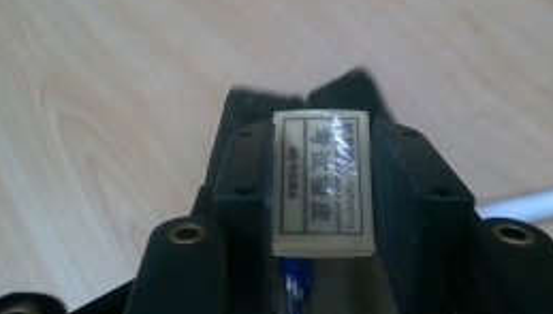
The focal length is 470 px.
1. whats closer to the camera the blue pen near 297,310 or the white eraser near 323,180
white eraser
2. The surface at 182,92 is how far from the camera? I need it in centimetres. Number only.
27.3
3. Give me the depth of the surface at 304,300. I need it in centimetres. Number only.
21.3
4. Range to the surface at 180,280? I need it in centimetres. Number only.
6.2
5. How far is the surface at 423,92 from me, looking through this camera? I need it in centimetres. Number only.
25.4
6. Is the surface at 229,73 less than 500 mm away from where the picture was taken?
Yes.
